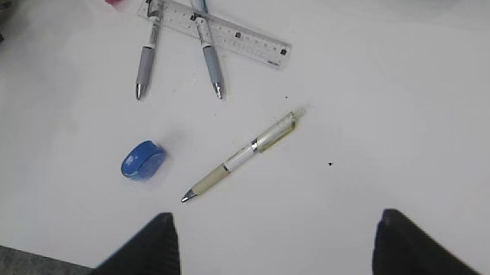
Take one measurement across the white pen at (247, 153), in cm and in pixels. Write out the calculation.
Physical size ≈ 15.0 cm
Edges: (183, 202), (304, 111)
Size in pixels = sqrt((304 - 183)^2 + (202 - 111)^2) = 151 px
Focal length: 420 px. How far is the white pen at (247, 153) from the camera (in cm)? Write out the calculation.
Distance from the camera = focal length * physical size / size in pixels = 420 * 15.0 / 151 = 41.7 cm
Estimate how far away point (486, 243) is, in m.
0.38
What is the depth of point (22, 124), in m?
0.46
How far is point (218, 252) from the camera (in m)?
0.41
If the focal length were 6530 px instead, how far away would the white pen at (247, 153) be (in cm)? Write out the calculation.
Distance from the camera = focal length * physical size / size in pixels = 6530 * 15.0 / 151 = 648.7 cm
